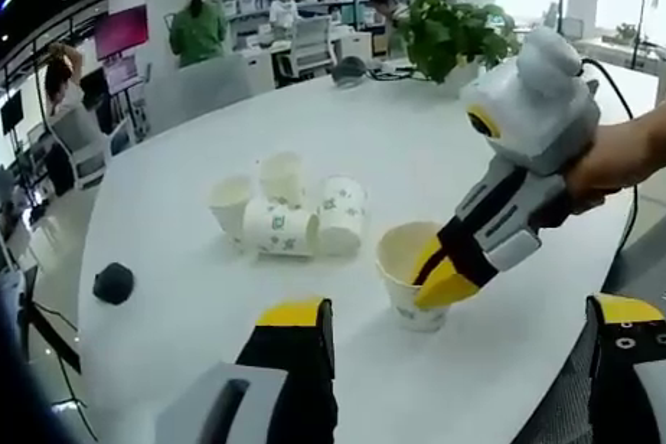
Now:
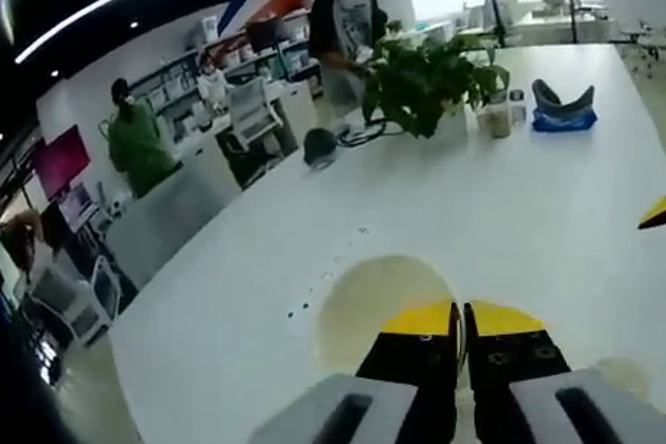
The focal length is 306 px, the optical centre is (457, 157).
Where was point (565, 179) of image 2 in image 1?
hidden
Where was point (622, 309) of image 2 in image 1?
hidden
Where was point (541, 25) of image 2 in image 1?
[605, 48]
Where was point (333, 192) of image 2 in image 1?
[343, 103]
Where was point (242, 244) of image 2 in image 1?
[253, 120]
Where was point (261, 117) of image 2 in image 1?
[319, 51]
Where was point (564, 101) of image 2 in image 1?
hidden
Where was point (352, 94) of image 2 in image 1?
[400, 47]
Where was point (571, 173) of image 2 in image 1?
hidden
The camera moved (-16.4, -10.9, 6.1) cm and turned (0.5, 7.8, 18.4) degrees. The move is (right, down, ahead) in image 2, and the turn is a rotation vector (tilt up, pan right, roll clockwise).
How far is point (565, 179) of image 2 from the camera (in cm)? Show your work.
Match in image 1: hidden, so can't triangulate
Depth by eye: about 59.7 cm
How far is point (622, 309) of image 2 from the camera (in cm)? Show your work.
Match in image 1: hidden, so can't triangulate
Depth by eye: about 32.4 cm
